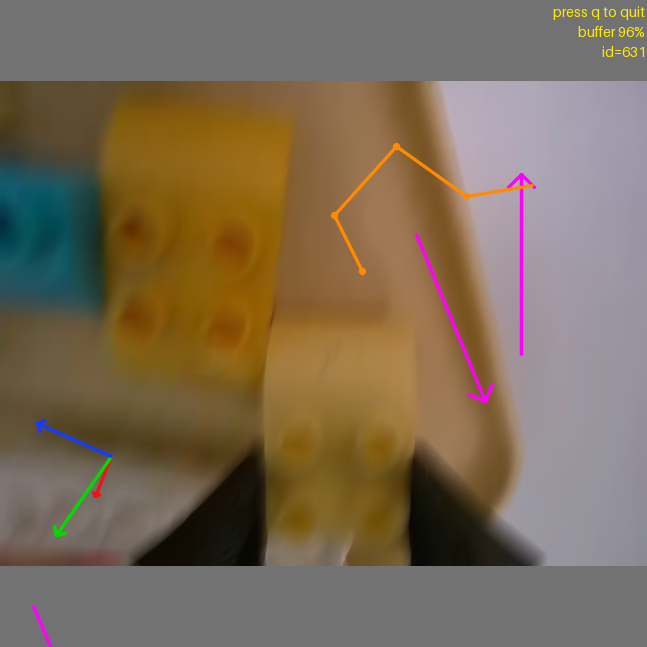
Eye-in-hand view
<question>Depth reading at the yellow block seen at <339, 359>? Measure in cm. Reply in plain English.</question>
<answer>8.4 centimetres.</answer>
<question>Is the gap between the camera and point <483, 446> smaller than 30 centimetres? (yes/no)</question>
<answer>yes</answer>
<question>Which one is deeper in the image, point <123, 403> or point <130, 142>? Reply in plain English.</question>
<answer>Point <123, 403> lies farther out.</answer>
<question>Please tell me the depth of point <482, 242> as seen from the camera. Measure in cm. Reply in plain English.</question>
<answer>It's roughly 9.9 centimetres from the lens.</answer>
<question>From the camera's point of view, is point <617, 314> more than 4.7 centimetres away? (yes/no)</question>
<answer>yes</answer>
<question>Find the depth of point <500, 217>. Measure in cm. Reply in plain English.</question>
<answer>It's about 9.7 centimetres away.</answer>
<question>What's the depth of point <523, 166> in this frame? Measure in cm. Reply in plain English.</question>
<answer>Roughly 9.2 centimetres.</answer>
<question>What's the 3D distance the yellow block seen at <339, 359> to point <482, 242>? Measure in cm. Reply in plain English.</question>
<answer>~4.8 centimetres</answer>
